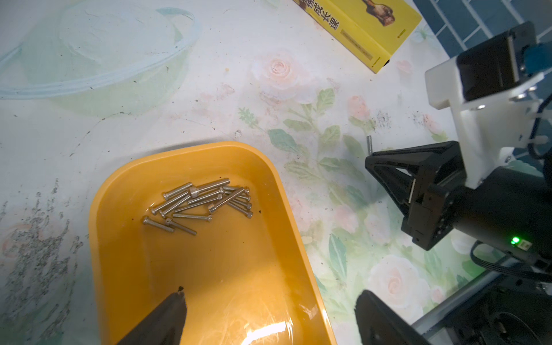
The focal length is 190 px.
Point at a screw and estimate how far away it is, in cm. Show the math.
Pixel: (146, 220)
Endpoints: (143, 219), (170, 232)
Apparent size = √((170 − 143)² + (232 − 219)²) = 30 px
Physical size ≈ 3.1 cm
Distance = focal length × physical size / apparent size = 190 × 3.1 / 30 = 19.6 cm
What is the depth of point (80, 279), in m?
0.192
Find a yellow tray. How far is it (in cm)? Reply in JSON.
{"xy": [240, 267], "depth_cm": 22.5}
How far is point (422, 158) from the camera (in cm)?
18.0
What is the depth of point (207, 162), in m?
0.213
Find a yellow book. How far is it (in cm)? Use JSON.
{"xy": [371, 26], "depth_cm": 34.7}
